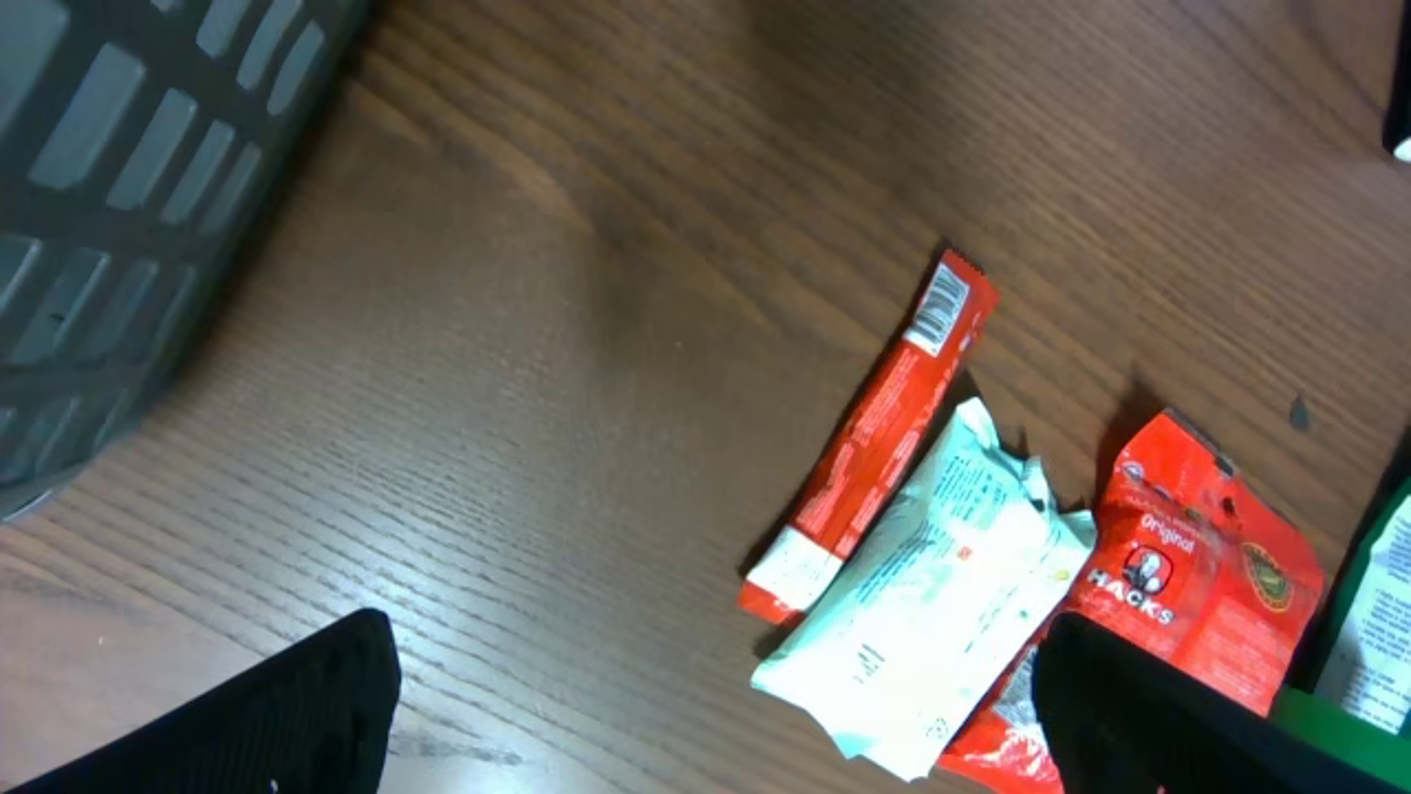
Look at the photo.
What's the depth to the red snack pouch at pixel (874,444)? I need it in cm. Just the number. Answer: 26.8
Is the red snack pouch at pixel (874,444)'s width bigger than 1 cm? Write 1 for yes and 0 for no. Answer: 1
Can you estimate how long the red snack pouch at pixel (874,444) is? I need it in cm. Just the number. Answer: 15.5
